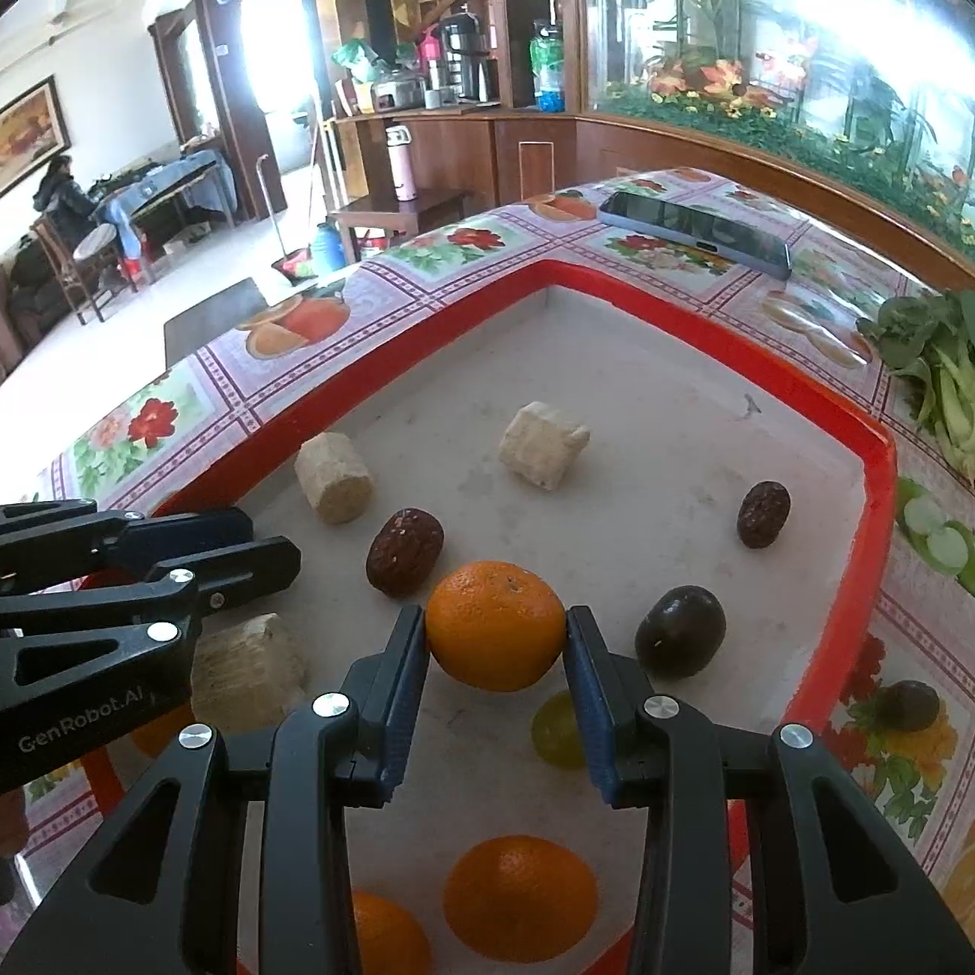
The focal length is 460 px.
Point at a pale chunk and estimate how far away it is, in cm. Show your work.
Position in the image: (333, 475)
Edges: (312, 438), (355, 517)
Size in the image = sqrt((355 - 312)**2 + (517 - 438)**2) = 90 px
True size ~ 3.2 cm
Distance = focal length * true size / size in the image = 460 * 3.2 / 90 = 16.4 cm
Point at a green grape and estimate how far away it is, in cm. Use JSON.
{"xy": [553, 726], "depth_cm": 10.5}
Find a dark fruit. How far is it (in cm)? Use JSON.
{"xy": [682, 631], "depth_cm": 11.3}
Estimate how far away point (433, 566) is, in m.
0.14
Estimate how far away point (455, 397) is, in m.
0.20
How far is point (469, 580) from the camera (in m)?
0.11
